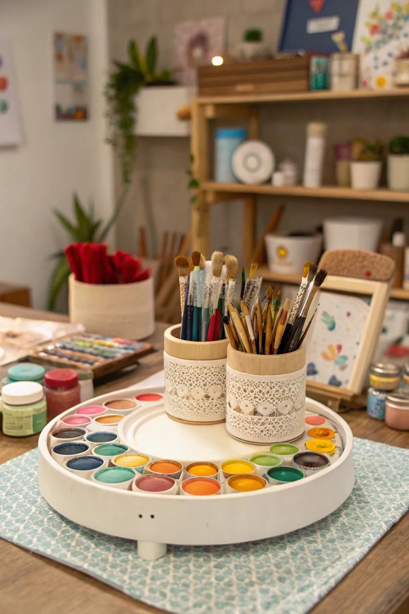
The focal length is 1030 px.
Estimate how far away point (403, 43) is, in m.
2.62
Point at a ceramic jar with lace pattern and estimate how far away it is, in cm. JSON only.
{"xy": [193, 378], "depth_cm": 125.3}
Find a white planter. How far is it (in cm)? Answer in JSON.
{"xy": [113, 307], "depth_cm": 171.6}
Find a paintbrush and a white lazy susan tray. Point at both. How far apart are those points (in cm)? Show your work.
Paintbrush: pixel (215, 292), depth ~ 125.8 cm
White lazy susan tray: pixel (191, 509), depth ~ 108.4 cm
Offset in the image plane ~ 23.2 cm
Depth offset = 125.8 - 108.4 = 17.4 cm
Total distance = sqrt(offset in the image plane**2 + depth offset**2) = sqrt(23.2**2 + 17.4**2) = 29.0 cm
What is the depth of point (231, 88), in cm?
279.4
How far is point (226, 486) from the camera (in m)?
1.12
